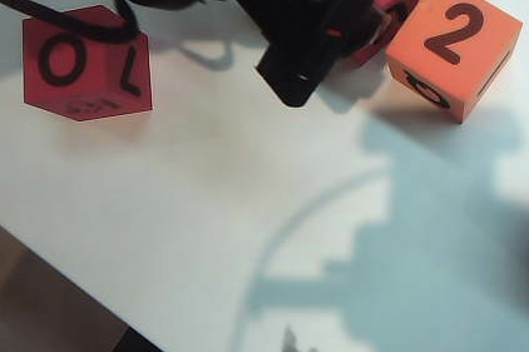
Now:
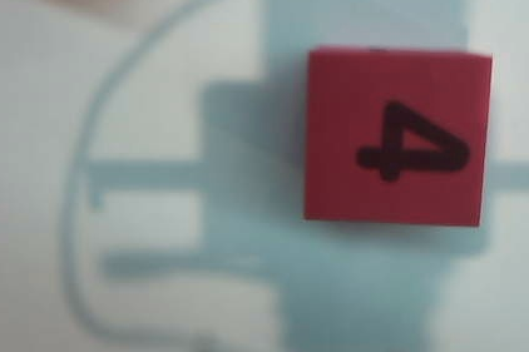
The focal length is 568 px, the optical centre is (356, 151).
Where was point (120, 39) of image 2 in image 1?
[434, 162]
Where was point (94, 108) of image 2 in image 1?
[405, 199]
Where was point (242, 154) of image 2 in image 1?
[492, 251]
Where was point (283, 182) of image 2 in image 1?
[516, 276]
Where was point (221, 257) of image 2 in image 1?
[459, 319]
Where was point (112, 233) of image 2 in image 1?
[391, 282]
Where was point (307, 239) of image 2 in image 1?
[524, 322]
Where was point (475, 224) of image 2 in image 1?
out of view
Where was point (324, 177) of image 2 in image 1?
out of view
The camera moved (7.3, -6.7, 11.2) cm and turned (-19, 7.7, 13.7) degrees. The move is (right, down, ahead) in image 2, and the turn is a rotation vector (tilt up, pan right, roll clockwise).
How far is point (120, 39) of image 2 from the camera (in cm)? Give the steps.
In image 1: (434, 162)
Lens distortion: small
With the camera's turn undone = (434, 162) rotated by (19, -7.7, -13.7) degrees = (336, -41)
Shift in x = 336 - 120 = 216 px
Pixels from centre = 336 - 356 = -20 px
Depth = (focal length × move right - pixels from centre × move ahead) / shift = (568 × 7.3 - (-20) × 11.2) / 216 = (4146.4 - (-224)) / 216 = 4370.4 / 216 = 20.2 cm
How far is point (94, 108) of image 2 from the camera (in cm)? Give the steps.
In image 1: (405, 199)
Lens distortion: small
With the camera's turn undone = (405, 199) rotated by (19, -7.7, -13.7) degrees = (316, 5)
Shift in x = 316 - 94 = 222 px
Pixels from centre = 316 - 356 = -40 px
Depth = (focal length × move right - pixels from centre × move ahead) / shift = (568 × 7.3 - (-40) × 11.2) / 222 = (4146.4 - (-448)) / 222 = 4594.4 / 222 = 20.7 cm
